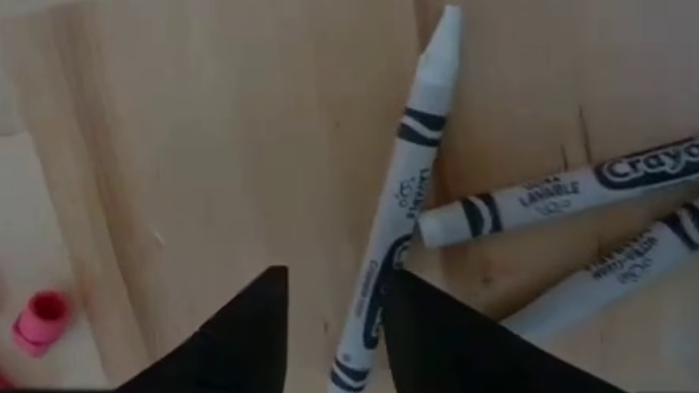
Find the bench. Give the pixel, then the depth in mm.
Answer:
(181, 104), 112 mm

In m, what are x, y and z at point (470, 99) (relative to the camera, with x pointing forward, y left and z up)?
(0.110, -0.025, 0.020)

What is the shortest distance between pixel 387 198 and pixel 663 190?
5.6 cm

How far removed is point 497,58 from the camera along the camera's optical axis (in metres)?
0.107

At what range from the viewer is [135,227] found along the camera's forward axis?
0.120m

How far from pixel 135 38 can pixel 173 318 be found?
6.9 centimetres

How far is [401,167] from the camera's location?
10.9cm

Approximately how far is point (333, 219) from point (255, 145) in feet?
0.081

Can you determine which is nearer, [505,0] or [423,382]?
[423,382]

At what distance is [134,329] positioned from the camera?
128 mm

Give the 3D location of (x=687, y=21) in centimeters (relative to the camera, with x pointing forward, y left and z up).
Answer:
(10.4, -6.4, 3.3)

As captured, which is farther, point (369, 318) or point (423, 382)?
point (369, 318)

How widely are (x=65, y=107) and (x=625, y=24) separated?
0.121 metres

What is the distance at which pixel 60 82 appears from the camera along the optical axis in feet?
0.366

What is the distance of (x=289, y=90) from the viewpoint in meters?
0.110

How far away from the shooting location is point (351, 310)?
0.120 meters

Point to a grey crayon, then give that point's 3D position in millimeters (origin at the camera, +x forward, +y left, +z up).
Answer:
(398,200), at (111, -10, -1)

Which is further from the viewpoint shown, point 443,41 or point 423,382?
point 443,41

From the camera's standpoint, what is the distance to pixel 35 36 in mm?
109
